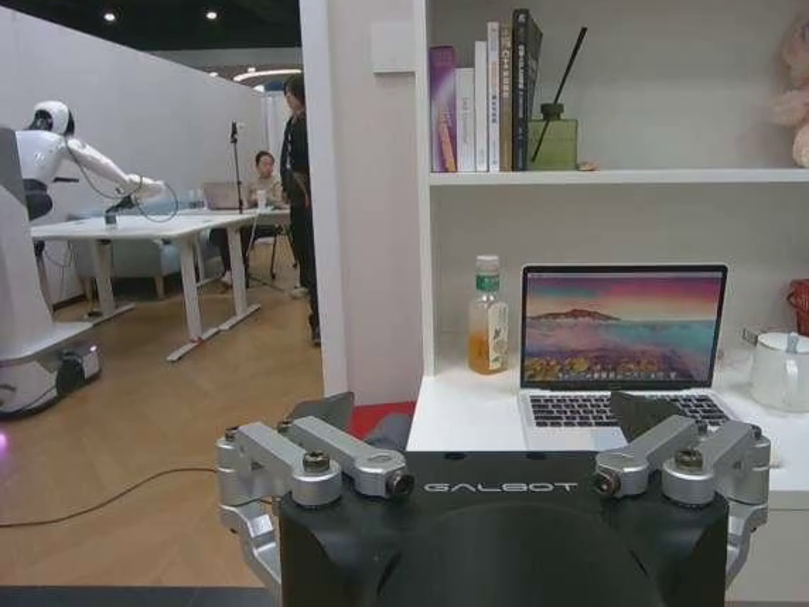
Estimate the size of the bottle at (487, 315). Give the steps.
Real span ≈ 20.5 cm
Edges: (487, 255), (487, 374)
Apparent span = 374 - 255 = 119 px
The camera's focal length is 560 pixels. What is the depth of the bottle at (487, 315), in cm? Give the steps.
Distance = focal length · real span / apparent span = 560 · 20.5 / 119 = 96.5 cm
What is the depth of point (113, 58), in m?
4.571
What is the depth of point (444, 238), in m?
1.152
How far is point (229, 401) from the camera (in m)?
2.624
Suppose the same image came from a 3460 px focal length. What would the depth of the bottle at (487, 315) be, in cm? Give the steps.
Distance = focal length · real span / apparent span = 3460 · 20.5 / 119 = 596.1 cm
